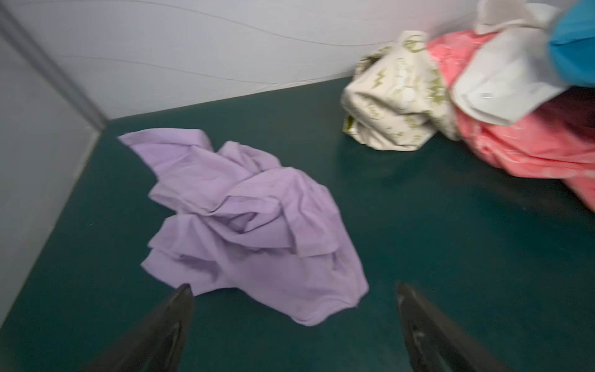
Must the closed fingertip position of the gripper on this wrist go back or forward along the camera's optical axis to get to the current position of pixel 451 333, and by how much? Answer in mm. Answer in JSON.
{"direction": "back", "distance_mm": 28}

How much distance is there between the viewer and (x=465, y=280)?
24.8 cm

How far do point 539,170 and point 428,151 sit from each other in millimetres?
138

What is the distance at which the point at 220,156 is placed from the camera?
1.082ft

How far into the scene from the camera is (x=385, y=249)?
276 mm

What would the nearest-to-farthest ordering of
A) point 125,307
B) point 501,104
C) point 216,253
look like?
point 216,253 < point 125,307 < point 501,104

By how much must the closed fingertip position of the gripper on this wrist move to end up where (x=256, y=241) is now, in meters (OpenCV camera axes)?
(-0.045, 0.016, 0.152)

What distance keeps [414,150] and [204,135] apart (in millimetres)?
372

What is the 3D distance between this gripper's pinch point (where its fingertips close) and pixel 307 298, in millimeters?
157

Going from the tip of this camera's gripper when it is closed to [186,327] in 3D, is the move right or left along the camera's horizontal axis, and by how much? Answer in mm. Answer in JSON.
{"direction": "left", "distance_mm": 46}

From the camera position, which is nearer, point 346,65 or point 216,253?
point 216,253

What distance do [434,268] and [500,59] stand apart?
0.306m

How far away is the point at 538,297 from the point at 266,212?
0.318 m

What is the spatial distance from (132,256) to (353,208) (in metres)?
0.325

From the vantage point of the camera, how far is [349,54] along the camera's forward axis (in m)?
0.475

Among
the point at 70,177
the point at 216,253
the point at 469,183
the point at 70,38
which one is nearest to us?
the point at 216,253

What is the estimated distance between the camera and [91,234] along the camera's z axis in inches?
12.62

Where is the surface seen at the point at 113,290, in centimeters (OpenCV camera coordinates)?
(-23.7, 13.4, 27.3)

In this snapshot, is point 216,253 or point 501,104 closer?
point 216,253

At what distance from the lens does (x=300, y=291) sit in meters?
0.234

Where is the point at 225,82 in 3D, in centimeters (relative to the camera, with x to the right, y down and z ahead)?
(-15.6, -20.4, 46.5)

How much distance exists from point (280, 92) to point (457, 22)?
42.5cm

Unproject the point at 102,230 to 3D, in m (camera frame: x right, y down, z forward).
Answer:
(-0.299, 0.072, 0.324)

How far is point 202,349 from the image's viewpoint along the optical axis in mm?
231

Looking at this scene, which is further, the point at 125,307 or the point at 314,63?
the point at 314,63

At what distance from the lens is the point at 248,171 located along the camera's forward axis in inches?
11.12

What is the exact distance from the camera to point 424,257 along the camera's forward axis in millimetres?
267
